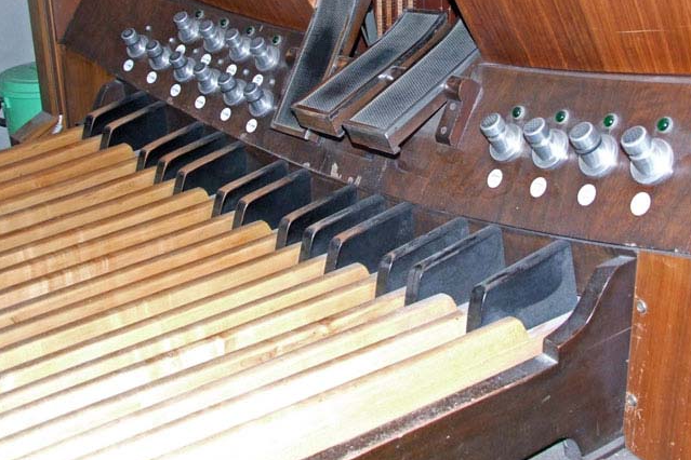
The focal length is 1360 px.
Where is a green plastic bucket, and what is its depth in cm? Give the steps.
Pixel: (16, 97)
Endpoints: (9, 133), (26, 64)
Span in the image = √((26 - 9)² + (133 - 64)²) = 71 px
True span ≈ 22.1 cm
Distance = focal length × true span / span in the image = 1360 × 22.1 / 71 = 423.3 cm
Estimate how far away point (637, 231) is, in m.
2.237
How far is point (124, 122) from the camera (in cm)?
314.6
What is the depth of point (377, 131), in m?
2.581
